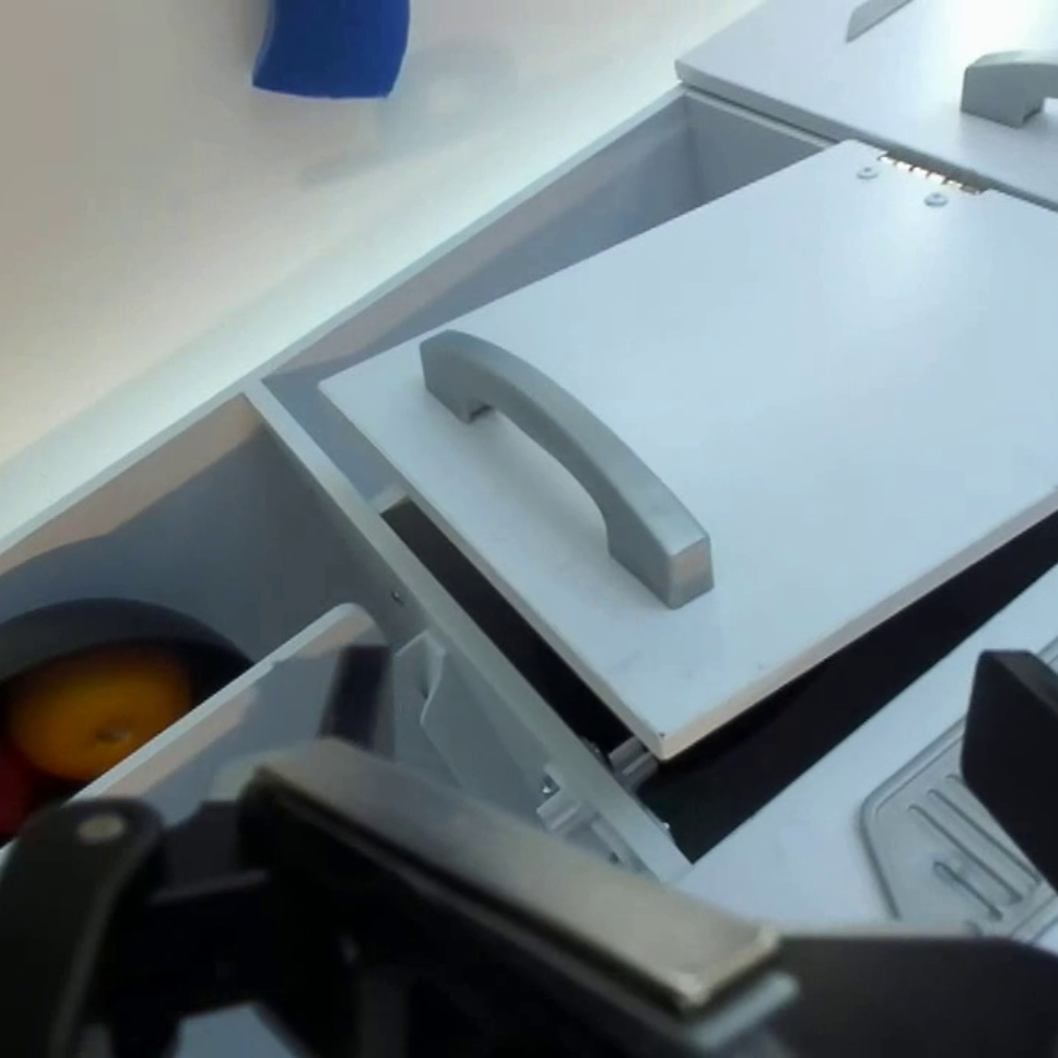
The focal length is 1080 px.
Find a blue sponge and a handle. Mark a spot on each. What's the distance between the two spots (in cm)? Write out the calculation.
Blue sponge: pixel (331, 53), depth ≈ 45.7 cm
Handle: pixel (481, 379), depth ≈ 30.4 cm
Gap in the image plane ≈ 17.2 cm
Depth gap = 45.7 − 30.4 = 15.3 cm
Straight-line distance = √(gap in the image plane² + depth gap²) = √(17.2² + 15.3²) = 23.0 cm
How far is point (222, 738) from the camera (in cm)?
37.5
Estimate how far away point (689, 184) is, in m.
0.533
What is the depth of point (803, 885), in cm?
25.4
